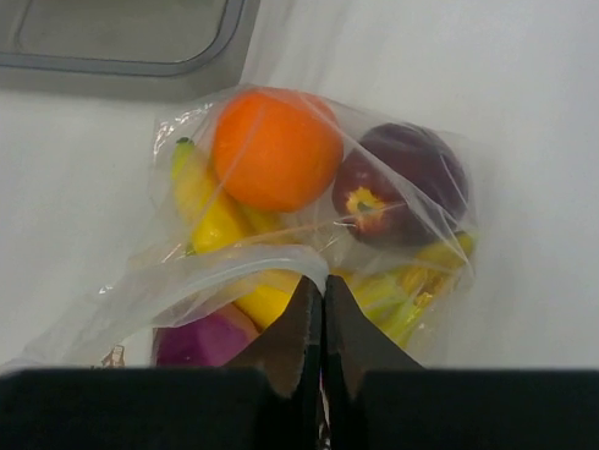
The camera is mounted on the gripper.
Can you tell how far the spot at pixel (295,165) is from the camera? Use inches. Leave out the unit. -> 10.5
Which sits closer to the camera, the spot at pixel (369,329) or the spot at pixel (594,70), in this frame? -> spot at pixel (369,329)
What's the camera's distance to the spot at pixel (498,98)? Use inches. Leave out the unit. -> 13.5
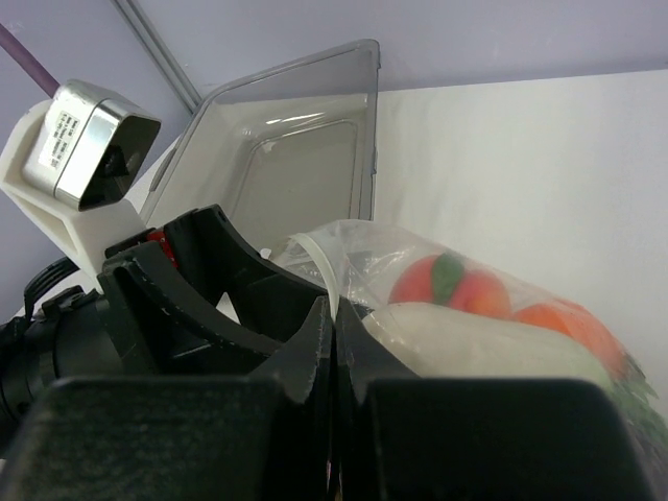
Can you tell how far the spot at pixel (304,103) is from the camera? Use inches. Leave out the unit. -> 27.1
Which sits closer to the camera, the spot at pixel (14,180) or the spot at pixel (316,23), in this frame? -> spot at pixel (14,180)
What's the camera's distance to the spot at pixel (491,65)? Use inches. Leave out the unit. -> 23.0
